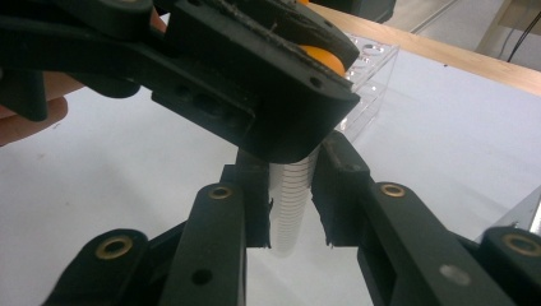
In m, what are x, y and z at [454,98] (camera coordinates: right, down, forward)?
(0.199, -0.058, 0.296)

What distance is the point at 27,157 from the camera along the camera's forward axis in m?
0.250

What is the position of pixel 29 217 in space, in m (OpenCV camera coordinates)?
(-0.182, 0.049, 0.209)

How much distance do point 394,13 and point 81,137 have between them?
2409mm

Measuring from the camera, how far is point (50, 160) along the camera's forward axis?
248mm

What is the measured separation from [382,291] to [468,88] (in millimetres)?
326

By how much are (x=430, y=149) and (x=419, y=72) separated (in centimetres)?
12.9

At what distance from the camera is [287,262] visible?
0.605 feet

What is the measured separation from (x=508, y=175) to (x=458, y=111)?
0.267 feet

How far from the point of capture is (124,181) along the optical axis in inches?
9.10

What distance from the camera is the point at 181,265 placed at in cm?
5.0

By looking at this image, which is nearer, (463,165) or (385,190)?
(385,190)

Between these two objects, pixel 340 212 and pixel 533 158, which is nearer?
pixel 340 212

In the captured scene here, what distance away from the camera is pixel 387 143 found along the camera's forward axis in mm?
254

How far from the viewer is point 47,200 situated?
21.9 cm

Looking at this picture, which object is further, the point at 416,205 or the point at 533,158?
the point at 533,158

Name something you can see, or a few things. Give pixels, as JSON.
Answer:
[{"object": "tube", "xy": [290, 196]}]

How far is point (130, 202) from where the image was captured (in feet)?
0.713
